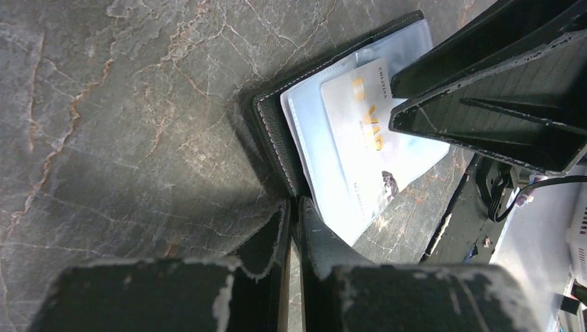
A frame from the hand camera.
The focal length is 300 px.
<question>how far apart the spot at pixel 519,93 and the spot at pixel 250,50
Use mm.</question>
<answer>120 mm.</answer>
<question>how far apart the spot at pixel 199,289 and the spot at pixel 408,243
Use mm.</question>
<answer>224 mm.</answer>
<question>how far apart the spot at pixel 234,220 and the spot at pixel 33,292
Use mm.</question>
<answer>71 mm.</answer>
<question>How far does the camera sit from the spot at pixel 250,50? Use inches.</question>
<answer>5 in.</answer>
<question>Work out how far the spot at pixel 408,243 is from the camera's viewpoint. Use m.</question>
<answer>0.23 m.</answer>
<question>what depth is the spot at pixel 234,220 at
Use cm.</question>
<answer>14 cm.</answer>
